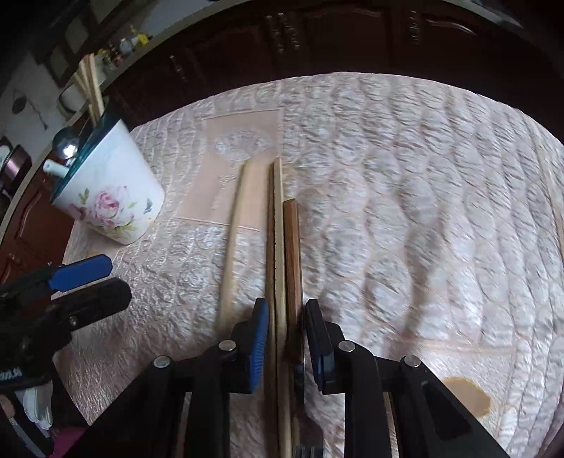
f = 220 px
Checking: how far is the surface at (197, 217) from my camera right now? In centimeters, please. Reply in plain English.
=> The surface at (197, 217) has a depth from the camera of 18.5 cm.
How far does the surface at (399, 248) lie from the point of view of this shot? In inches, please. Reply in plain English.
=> The distance from the camera to the surface at (399, 248) is 5.0 in.
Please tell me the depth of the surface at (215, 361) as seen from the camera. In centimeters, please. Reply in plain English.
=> From the lens, the surface at (215, 361) is about 6.9 cm away.
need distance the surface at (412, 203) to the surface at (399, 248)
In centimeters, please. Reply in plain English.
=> The straight-line distance between the surface at (412, 203) and the surface at (399, 248) is 4.0 cm.
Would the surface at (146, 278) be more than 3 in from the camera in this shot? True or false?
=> true
